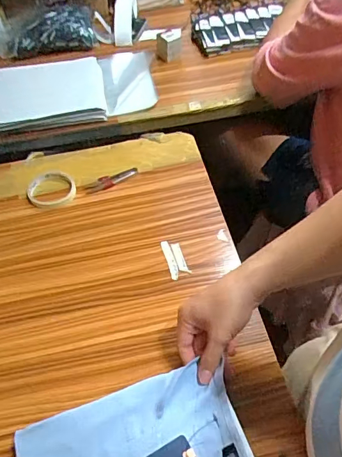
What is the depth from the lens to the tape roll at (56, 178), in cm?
74.5
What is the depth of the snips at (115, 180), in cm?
76.4
